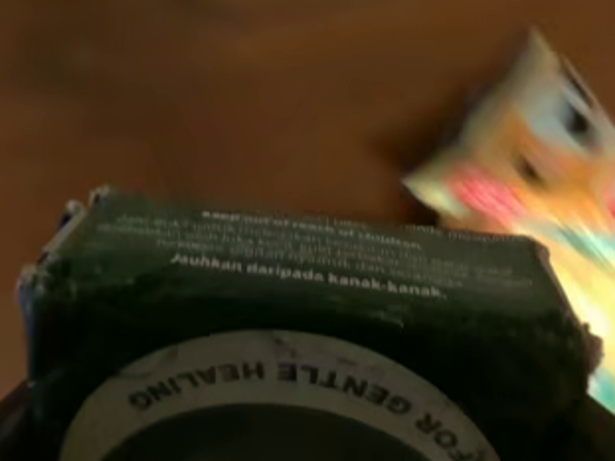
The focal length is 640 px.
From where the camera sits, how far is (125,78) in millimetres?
288

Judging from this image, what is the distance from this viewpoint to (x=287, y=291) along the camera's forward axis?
68 mm

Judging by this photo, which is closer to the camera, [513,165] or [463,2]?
[513,165]

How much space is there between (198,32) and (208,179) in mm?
73

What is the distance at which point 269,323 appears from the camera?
0.222 feet

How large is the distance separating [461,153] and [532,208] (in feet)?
0.128

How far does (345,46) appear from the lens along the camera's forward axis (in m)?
0.326

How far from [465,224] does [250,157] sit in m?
0.102

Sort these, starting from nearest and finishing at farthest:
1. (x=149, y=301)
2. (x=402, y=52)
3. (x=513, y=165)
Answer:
(x=149, y=301) → (x=513, y=165) → (x=402, y=52)

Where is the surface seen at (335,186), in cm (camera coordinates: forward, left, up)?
(31.3, -1.3, 2.2)

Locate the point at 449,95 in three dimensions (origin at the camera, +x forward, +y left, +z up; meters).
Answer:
(0.340, -0.075, 0.071)

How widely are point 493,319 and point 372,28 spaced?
11.31 inches

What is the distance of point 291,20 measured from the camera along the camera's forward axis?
1.045 feet

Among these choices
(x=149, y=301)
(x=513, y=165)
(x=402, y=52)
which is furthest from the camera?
(x=402, y=52)

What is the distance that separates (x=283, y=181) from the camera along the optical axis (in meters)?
0.305

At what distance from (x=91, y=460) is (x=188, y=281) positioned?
2.5 centimetres

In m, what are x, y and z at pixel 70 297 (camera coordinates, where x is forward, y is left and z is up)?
(0.068, 0.025, -0.007)

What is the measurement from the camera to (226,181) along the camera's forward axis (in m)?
0.297

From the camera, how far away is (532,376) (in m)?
0.070

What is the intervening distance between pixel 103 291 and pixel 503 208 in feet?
0.776

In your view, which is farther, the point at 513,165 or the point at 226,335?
the point at 513,165

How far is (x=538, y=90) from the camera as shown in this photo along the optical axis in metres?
0.316

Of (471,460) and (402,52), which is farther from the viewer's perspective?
(402,52)
